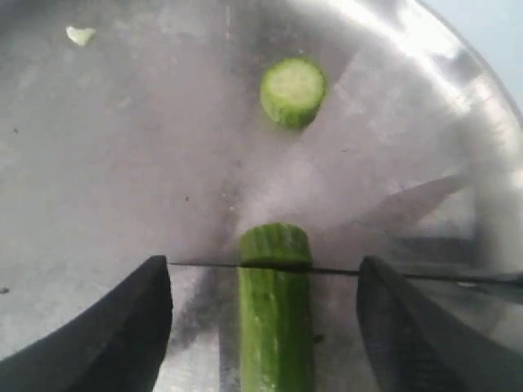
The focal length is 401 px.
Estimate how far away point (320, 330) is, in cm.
15.1
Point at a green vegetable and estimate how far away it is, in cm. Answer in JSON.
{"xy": [277, 318], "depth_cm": 12.7}
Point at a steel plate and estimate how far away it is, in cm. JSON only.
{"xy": [122, 163], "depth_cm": 16.2}
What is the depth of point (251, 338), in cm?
12.8
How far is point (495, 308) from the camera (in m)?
0.157
